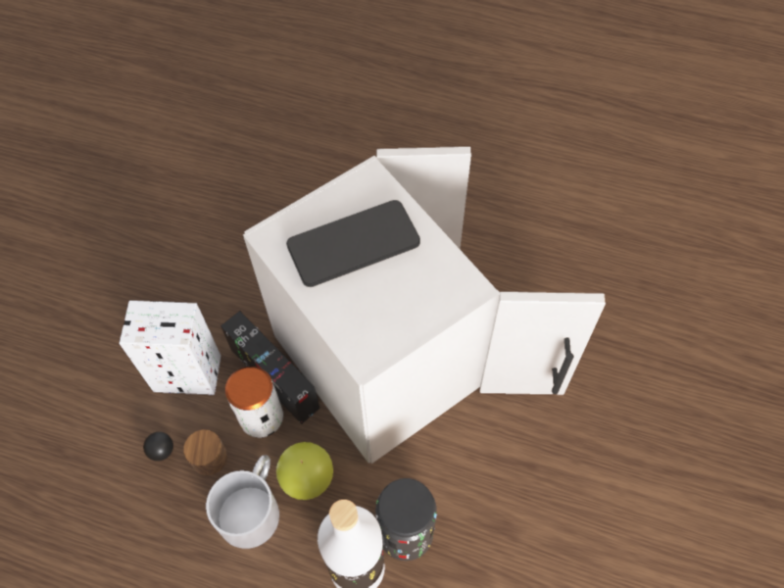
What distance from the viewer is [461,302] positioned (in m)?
1.001

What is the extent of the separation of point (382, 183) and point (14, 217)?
0.730 m

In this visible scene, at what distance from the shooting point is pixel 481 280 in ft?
3.332

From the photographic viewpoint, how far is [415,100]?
154.8 cm

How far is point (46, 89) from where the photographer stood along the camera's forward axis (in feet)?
5.156

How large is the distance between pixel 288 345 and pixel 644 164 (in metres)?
0.719

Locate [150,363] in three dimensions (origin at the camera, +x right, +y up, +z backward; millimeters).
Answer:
(-344, -98, -1171)

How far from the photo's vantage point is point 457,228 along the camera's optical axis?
4.165ft

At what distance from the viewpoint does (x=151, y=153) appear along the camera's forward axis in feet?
4.903

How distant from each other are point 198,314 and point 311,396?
0.199 meters

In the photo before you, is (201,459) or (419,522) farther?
(201,459)

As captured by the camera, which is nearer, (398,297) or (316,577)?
(398,297)

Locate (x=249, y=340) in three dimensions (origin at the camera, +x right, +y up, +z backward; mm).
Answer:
(-210, -69, -1213)

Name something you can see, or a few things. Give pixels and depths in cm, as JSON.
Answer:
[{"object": "can", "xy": [254, 401], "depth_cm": 113.1}, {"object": "bottle", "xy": [352, 546], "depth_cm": 93.2}]

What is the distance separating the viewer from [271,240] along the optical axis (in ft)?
3.437

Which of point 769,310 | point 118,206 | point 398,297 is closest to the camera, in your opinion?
point 398,297

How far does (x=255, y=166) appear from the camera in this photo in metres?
1.478

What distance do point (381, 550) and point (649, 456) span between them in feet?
1.470
